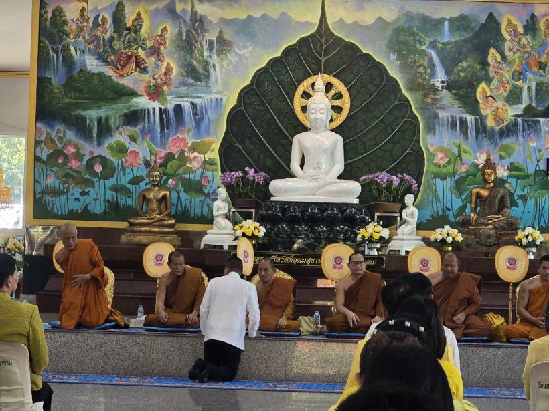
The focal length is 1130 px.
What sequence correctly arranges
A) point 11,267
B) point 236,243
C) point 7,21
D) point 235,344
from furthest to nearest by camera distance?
point 7,21 > point 236,243 > point 235,344 > point 11,267

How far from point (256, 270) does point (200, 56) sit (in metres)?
2.76

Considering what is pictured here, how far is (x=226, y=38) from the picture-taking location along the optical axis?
12.6 m

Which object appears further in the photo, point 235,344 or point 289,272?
point 289,272

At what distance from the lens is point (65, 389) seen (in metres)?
8.45

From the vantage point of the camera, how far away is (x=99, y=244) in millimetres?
12266

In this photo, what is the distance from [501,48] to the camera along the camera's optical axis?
1240 centimetres

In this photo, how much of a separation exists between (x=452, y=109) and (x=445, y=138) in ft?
1.08

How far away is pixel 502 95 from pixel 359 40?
5.60 ft

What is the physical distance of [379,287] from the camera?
990 centimetres

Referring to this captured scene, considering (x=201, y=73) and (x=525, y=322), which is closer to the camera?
(x=525, y=322)

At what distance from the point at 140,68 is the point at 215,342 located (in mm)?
4569

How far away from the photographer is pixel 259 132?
12683 millimetres

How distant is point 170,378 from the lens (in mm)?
9260

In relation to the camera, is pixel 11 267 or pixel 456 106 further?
pixel 456 106

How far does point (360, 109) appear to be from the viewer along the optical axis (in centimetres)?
1267

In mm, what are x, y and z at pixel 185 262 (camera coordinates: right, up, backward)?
(-868, -562, -11101)

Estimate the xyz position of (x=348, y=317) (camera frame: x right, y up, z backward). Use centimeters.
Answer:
(63, -95, -966)

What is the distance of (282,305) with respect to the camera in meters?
10.0

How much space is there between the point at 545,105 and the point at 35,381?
27.0 ft

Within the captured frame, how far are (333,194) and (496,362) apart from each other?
3369 mm

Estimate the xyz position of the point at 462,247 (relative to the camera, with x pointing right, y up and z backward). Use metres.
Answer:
(1.94, -0.44, -11.68)

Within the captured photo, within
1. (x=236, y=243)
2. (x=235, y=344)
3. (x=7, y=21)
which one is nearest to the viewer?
(x=235, y=344)
